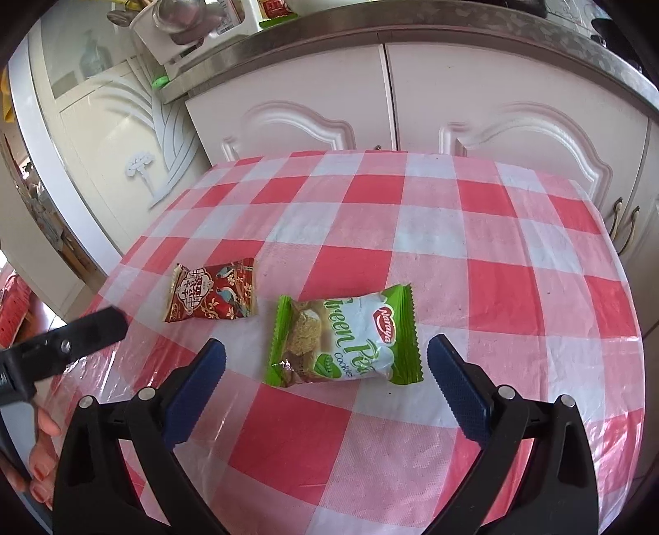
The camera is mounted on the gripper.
- How much distance lies between the point at <229, 380> and the point at <501, 220>, point to point (meters)?
- Approx. 0.240 meters
- How much distance separates the camera from the point at <263, 337> (meters)?
- Approx. 0.156 meters
- I want to know how far the point at <418, 141> is from the camera. Measure in meters.
- Approx. 0.296 meters
- Identify the one closer to the camera: the point at <454, 387> or the point at <389, 95>.
- The point at <454, 387>
